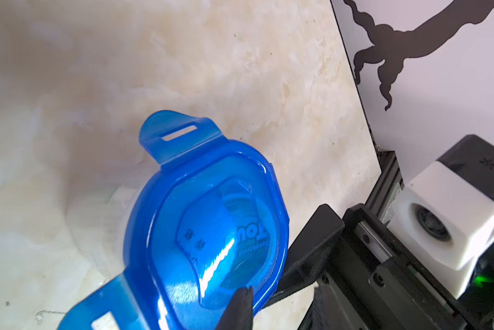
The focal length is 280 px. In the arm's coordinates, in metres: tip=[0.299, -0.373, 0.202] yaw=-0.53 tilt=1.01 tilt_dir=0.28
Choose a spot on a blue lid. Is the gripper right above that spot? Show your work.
Blue lid: at (206, 243)
Going straight down, the gripper lands at: (214, 282)
Gap right in the picture ≈ -0.006 m
Gap up in the picture ≈ 0.015 m
Picture right, in the arm's axes = (cos(yaw), sin(yaw)) = (cos(-0.53), sin(-0.53)) = (0.863, -0.506)
Picture up, in the arm's axes = (-sin(yaw), cos(yaw)) = (0.506, 0.863)
Move = gap right × picture right + gap up × picture up = -0.006 × (0.863, -0.506) + 0.015 × (0.506, 0.863) = (0.002, 0.016) m
Target = tip + move = (0.299, -0.373) + (0.002, 0.016) = (0.301, -0.357) m
Distance to move = √(0.002² + 0.016²) = 0.016 m
Lined up (within 0.02 m)? 0.016 < 0.02, so yes
